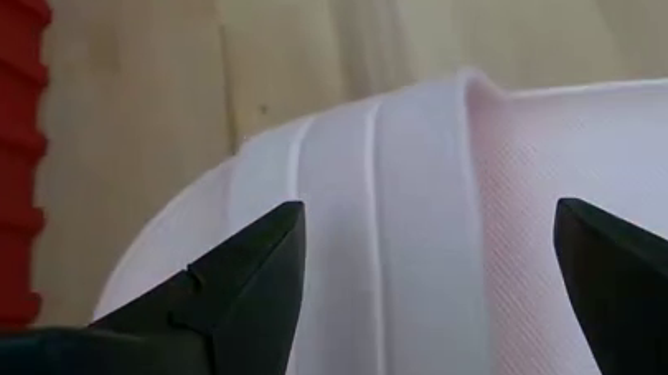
Tell me the along-axis distance from the gripper's tips to the pink slide seen at 594,167. Report lengths in metres.
0.043 meters

Lateral offset direction of the pink slide seen at 594,167 relative to the TCP: left or right?
right

